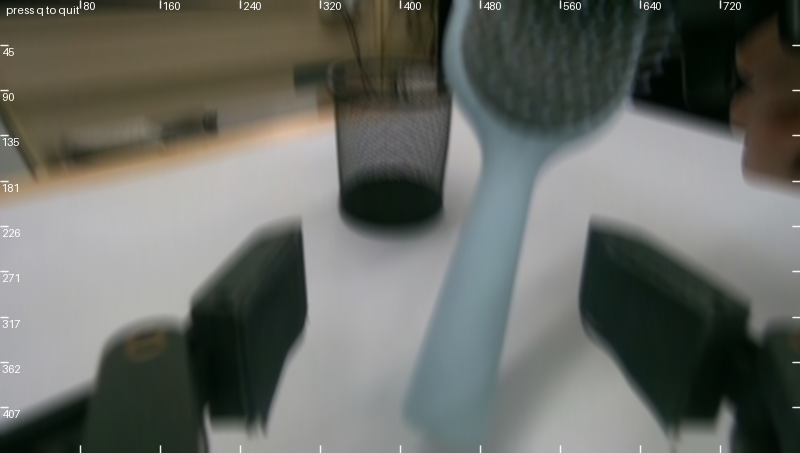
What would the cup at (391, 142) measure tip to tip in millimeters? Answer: Approximately 123 millimeters.
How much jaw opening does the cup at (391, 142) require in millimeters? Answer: Approximately 75 millimeters.
